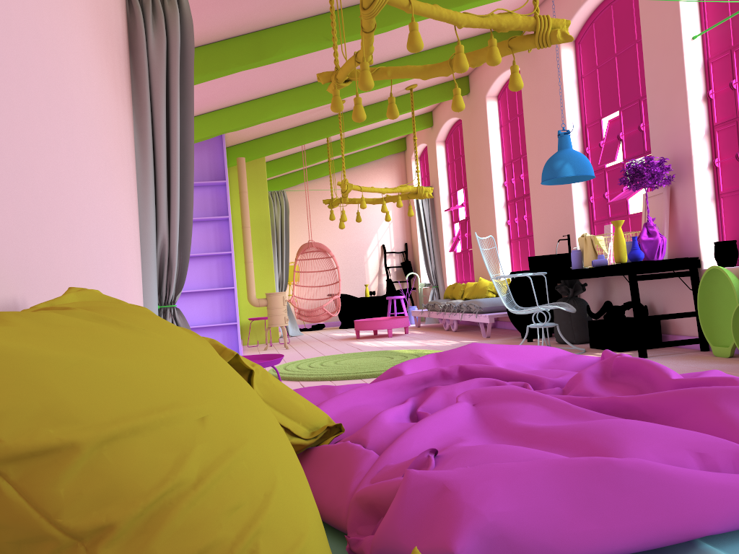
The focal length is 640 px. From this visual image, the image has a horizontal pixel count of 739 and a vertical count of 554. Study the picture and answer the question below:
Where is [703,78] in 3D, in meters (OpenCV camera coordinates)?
(2.92, -1.80, 5.61)

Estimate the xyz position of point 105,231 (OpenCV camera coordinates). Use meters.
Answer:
(-1.15, -0.23, 2.80)

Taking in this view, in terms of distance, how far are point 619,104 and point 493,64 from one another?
329cm

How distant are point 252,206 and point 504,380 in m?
8.98

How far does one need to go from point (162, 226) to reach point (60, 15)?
171 cm

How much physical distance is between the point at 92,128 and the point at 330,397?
152 cm

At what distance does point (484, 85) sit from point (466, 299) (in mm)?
3315

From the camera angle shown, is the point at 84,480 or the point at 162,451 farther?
the point at 162,451

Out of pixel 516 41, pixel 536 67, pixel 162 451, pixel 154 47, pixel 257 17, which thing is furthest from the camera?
pixel 536 67

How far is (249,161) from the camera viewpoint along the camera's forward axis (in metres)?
9.85

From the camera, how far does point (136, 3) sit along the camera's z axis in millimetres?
3946

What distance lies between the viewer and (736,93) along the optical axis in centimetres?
529

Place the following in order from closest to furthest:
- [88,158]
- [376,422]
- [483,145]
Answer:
1. [376,422]
2. [88,158]
3. [483,145]

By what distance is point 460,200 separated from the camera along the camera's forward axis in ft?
40.9

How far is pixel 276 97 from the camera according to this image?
7815mm

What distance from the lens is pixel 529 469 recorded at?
1154 mm

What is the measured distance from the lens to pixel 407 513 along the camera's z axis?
1107 millimetres

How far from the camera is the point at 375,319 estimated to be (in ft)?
34.9

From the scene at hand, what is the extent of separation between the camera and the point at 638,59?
652cm

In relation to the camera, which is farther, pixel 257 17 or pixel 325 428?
pixel 257 17

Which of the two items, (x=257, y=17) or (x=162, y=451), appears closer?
(x=162, y=451)

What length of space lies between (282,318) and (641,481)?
8.25m

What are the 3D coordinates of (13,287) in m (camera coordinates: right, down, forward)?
(-0.89, 0.01, 1.60)
